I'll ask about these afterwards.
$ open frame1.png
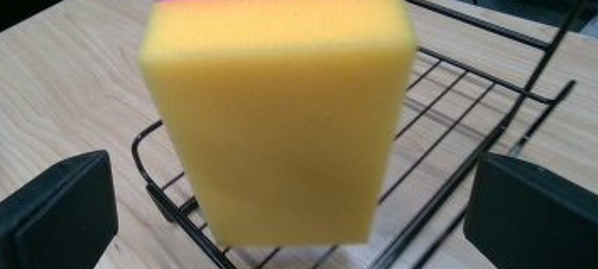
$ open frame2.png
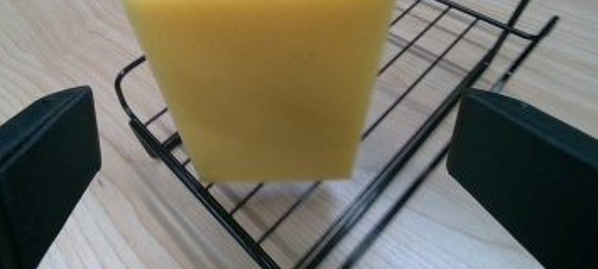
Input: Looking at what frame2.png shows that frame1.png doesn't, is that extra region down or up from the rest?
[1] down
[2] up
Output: 1
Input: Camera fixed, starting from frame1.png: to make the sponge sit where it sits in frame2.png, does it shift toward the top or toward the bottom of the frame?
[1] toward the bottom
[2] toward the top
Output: 2
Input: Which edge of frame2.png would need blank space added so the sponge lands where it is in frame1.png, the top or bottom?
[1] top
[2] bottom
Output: 1
